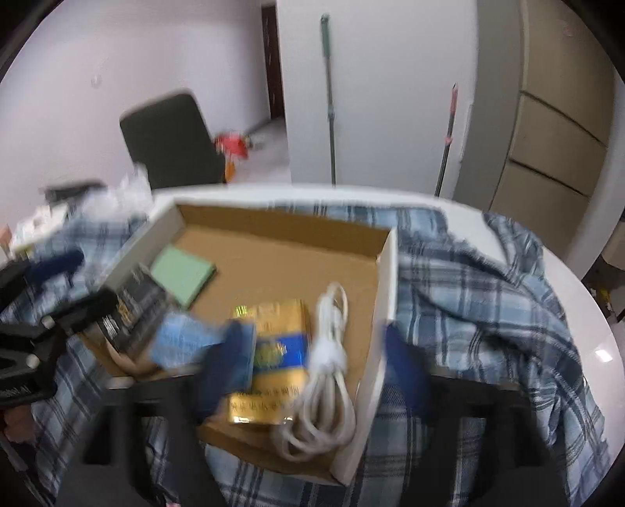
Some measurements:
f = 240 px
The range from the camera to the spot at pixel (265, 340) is 15.0 centimetres.
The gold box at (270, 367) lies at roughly 13.6 centimetres from the camera.
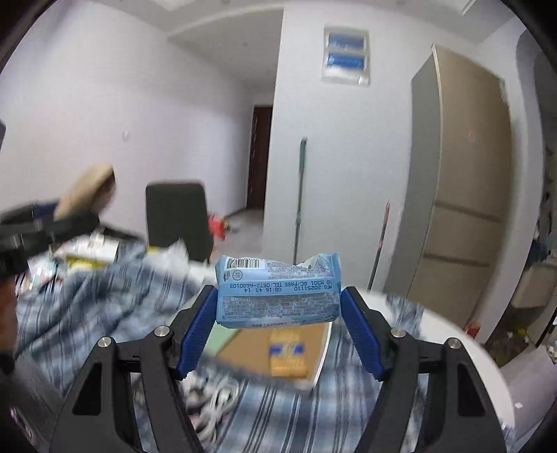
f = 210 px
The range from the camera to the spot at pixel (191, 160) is 242.5 centimetres.
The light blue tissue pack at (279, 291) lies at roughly 11.0 centimetres from the camera.
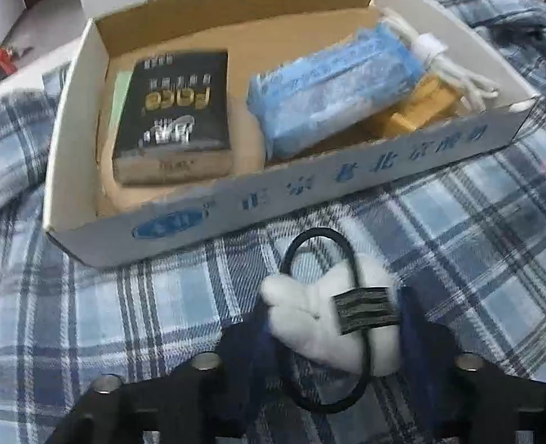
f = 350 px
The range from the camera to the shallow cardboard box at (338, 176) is 13.7 centimetres.
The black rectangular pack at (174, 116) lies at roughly 13.0 centimetres from the camera.
